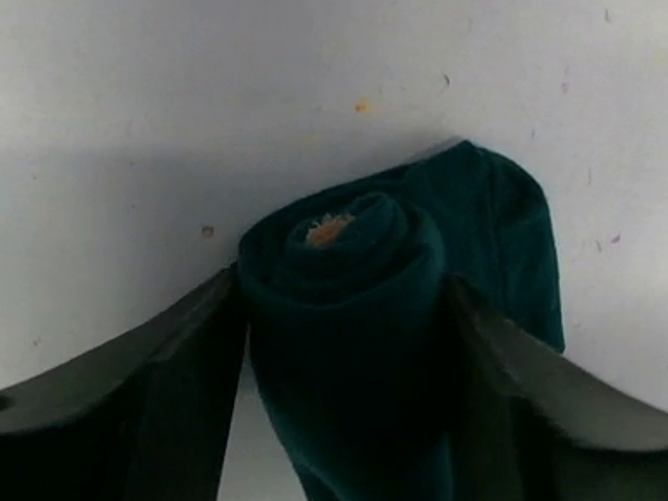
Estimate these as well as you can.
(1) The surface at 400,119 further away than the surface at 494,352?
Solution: yep
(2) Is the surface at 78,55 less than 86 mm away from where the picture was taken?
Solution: nope
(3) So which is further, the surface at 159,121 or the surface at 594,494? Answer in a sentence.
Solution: Between the surface at 159,121 and the surface at 594,494, the greater distance from the camera belongs to the surface at 159,121.
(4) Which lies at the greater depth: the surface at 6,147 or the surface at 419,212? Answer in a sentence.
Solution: Depth comparison of the surface at 6,147 and the surface at 419,212: the farther is the surface at 419,212.
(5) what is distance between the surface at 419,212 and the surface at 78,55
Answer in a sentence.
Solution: The surface at 419,212 and the surface at 78,55 sit about 76 mm from each other.
